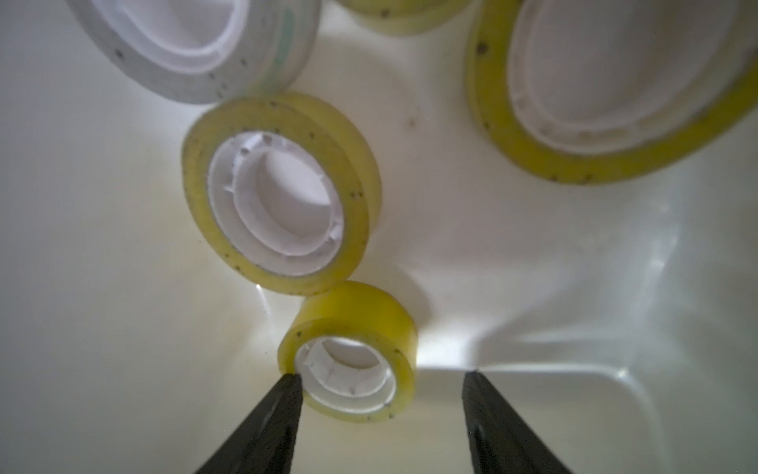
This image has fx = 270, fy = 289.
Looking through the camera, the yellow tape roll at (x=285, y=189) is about 8 centimeters away.
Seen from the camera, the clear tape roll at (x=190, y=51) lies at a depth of 6 centimeters.
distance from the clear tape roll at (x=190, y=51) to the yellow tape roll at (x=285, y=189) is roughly 4 centimeters
